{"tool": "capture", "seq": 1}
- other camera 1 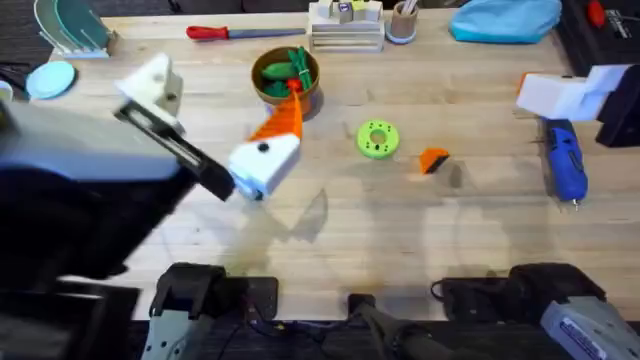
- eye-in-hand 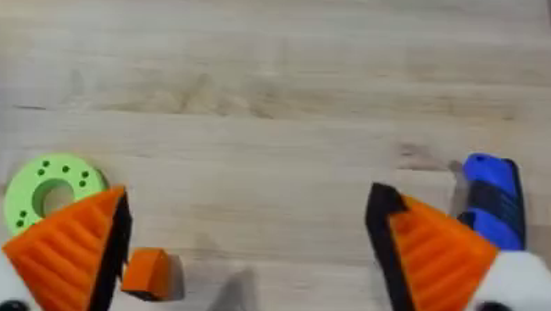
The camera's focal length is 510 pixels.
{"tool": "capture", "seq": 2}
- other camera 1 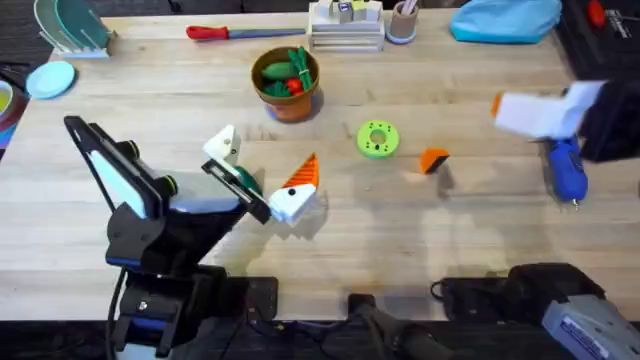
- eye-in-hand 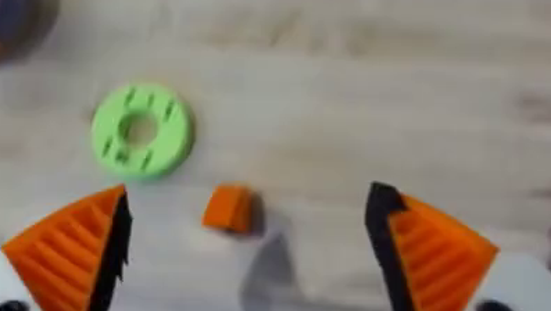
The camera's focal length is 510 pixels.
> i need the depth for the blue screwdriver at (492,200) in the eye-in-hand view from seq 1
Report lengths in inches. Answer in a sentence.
The blue screwdriver at (492,200) in the eye-in-hand view from seq 1 appears at a camera distance of 17.0 inches.
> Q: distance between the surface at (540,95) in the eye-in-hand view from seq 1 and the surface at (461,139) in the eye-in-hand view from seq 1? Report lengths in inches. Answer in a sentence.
Taking depth into account, the surface at (540,95) in the eye-in-hand view from seq 1 and the surface at (461,139) in the eye-in-hand view from seq 1 are 3.7 inches apart.
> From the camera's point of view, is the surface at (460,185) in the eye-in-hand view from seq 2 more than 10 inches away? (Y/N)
Y.
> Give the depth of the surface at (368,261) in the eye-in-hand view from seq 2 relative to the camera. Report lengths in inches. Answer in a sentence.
The z-distance from the camera to the surface at (368,261) in the eye-in-hand view from seq 2 is 16.1 inches.
